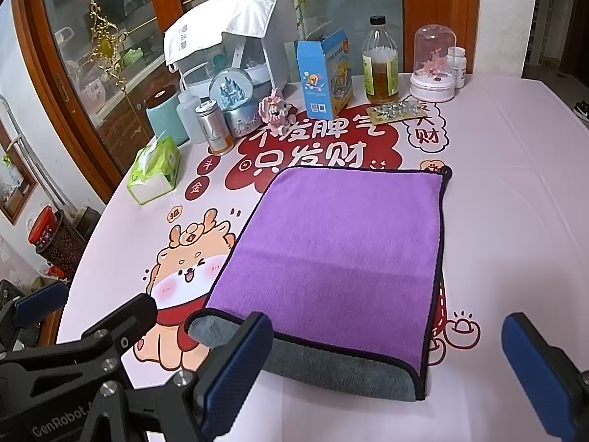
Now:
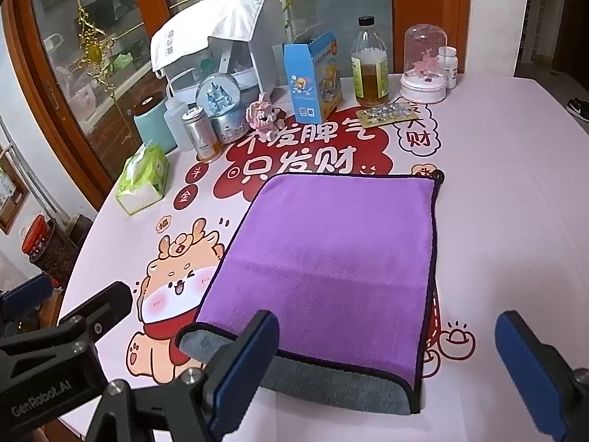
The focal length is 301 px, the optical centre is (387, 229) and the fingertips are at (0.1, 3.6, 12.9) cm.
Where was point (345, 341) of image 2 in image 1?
[352, 327]
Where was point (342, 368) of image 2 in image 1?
[350, 354]
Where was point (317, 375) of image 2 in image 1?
[324, 360]
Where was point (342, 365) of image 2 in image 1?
[349, 350]
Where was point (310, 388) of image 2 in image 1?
[317, 373]
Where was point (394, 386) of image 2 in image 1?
[400, 372]
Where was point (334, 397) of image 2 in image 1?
[340, 382]
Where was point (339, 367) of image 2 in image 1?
[346, 353]
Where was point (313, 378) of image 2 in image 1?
[320, 364]
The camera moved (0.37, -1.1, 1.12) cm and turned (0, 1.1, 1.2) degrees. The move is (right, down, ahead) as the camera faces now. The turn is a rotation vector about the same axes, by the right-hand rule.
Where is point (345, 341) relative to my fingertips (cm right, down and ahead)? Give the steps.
Same point in image 1: (352, 327)
Lens distortion: too large to triangulate
Estimated depth ≈ 31.4 cm
Right of the camera ≈ -4.6 cm
Down from the camera ≈ 12.4 cm
From the fingertips = (right, down, depth) − fingertips = (-4.6, 12.4, 31.4) − (0.1, 3.6, 12.9) = (-4.7, 8.8, 18.5) cm
Between the fingers? no
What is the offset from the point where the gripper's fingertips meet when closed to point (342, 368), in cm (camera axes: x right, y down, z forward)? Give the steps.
Same point in image 1: (350, 354)
Lens distortion: too large to triangulate
Estimated depth ≈ 27.5 cm
Right of the camera ≈ -4.5 cm
Down from the camera ≈ 13.9 cm
From the fingertips = (right, down, depth) − fingertips = (-4.5, 13.9, 27.5) − (0.1, 3.6, 12.9) = (-4.6, 10.3, 14.6) cm
Between the fingers? no
